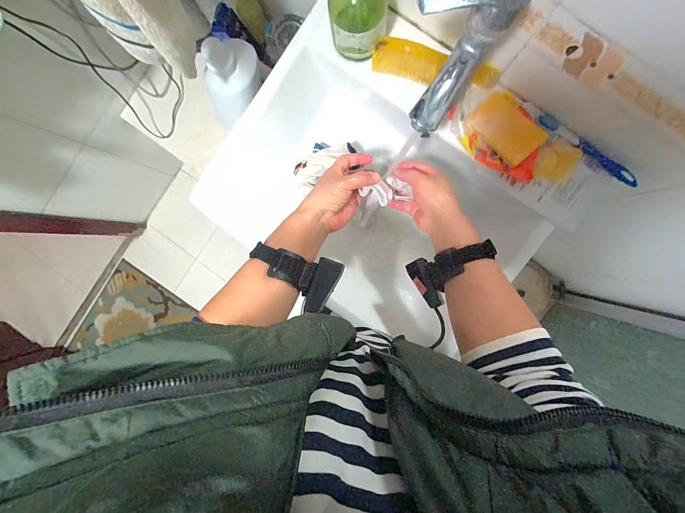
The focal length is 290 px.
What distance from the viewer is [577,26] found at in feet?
1.036

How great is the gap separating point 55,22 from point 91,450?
37.11 inches

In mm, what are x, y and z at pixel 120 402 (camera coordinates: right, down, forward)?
(-101, 67, 131)

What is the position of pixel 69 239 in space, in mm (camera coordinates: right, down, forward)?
(-1108, -69, 1170)

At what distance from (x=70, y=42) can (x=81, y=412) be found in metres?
0.941

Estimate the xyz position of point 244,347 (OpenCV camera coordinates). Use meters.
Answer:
(-0.053, 0.049, 0.157)

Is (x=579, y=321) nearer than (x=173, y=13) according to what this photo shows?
No

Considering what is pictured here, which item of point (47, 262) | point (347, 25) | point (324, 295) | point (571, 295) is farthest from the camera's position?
point (47, 262)

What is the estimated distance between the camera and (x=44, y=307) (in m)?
1.219

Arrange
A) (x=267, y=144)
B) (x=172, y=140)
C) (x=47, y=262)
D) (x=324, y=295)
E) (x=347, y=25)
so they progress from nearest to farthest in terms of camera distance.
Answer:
(x=324, y=295), (x=347, y=25), (x=267, y=144), (x=172, y=140), (x=47, y=262)

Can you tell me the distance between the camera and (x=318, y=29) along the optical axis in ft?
1.524

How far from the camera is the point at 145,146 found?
41.85 inches

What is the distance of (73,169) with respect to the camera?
2.896 feet

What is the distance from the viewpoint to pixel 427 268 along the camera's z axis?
1.273ft

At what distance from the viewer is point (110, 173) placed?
1.011 meters

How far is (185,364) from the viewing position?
147 millimetres

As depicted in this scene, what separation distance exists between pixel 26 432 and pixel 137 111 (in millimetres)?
1004

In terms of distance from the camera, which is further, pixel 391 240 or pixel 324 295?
pixel 391 240

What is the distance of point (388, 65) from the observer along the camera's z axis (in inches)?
17.64

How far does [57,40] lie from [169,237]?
80.2cm

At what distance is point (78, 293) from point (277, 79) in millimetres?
1358

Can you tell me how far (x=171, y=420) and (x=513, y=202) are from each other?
50.0 cm

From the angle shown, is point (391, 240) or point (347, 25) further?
point (391, 240)
